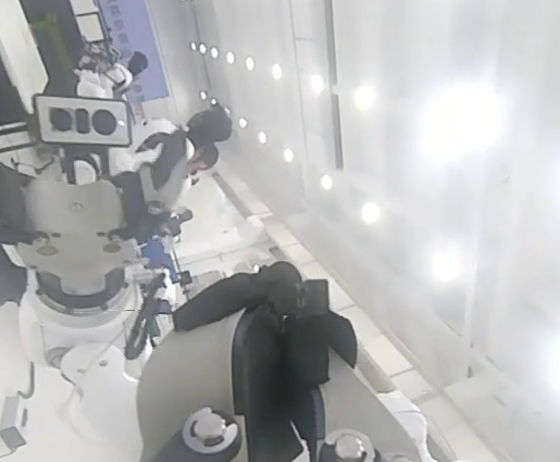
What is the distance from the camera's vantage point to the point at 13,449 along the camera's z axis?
7.102 feet

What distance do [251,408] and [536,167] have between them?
199.93 inches

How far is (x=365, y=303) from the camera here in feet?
22.13

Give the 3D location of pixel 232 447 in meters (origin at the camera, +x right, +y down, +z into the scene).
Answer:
(-0.009, 0.041, 0.084)

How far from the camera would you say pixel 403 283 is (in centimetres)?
631.2

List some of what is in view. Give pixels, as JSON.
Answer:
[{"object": "black zip tie", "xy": [274, 366]}]

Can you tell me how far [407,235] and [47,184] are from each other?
6032mm

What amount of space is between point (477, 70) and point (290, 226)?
133.51 inches

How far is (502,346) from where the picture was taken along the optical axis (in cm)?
513.6

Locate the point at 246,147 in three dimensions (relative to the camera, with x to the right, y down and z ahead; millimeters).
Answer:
(-497, -1116, 7666)

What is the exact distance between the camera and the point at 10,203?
29.2 cm

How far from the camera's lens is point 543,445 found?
4.72 meters

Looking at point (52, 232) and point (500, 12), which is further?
point (500, 12)

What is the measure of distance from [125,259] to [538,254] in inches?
199.02

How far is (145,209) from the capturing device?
31.4 cm

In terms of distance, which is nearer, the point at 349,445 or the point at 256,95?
the point at 349,445

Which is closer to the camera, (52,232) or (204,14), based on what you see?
(52,232)

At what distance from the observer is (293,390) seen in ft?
0.38
